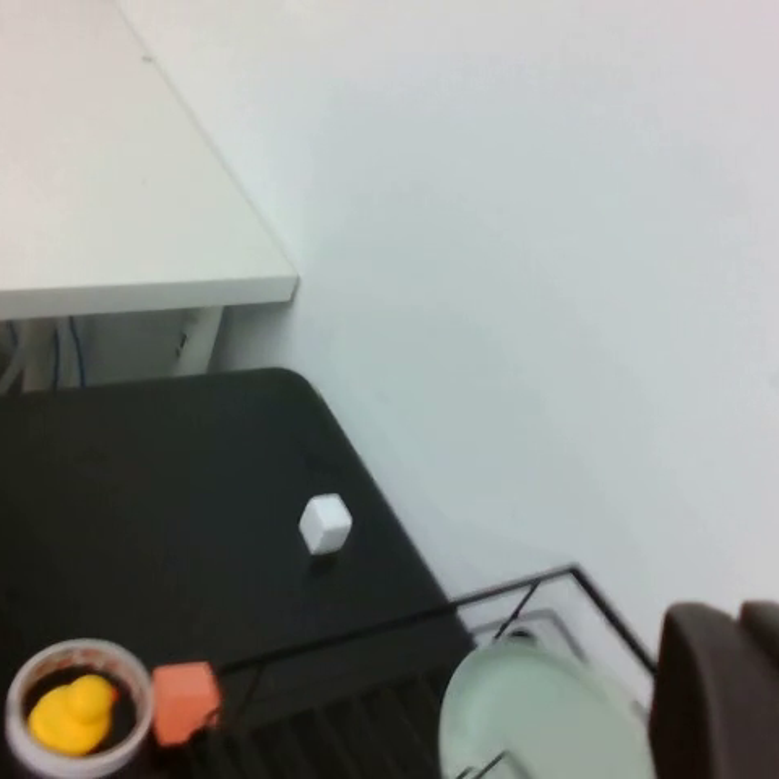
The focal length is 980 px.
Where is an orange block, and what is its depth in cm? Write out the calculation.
Location: (185, 688)
Edges: (186, 664), (186, 739)
Size in the image = 739 - 664 = 75 px
True size ≈ 4.7 cm
Depth = focal length · true size / size in the image = 980 · 4.7 / 75 = 61.4 cm
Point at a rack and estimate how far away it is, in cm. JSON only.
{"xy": [375, 731], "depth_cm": 70.1}
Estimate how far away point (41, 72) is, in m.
1.191
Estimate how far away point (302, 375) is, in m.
1.059
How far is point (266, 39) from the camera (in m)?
1.039
